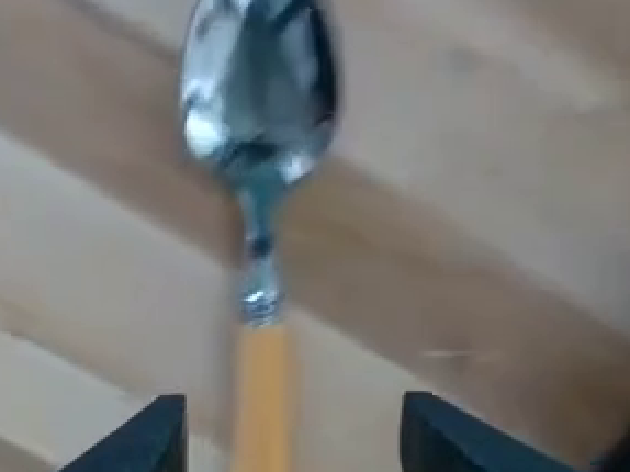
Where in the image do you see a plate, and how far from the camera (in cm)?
I'd need a view that shows the plate, and this one doesn't.
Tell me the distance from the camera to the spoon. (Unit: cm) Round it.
The spoon sits about 21 centimetres away.
